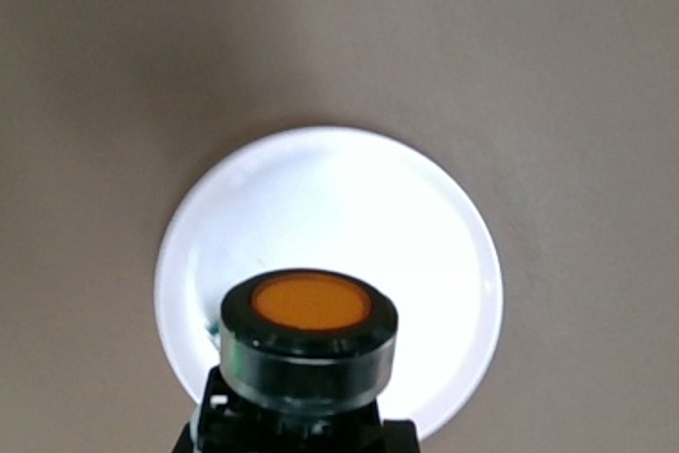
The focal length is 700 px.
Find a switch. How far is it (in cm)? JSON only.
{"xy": [305, 318], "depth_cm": 13.2}
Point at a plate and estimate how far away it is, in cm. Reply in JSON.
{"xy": [440, 236], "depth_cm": 38.0}
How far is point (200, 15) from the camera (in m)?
0.366
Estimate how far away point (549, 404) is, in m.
0.401
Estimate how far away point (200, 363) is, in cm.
38.2
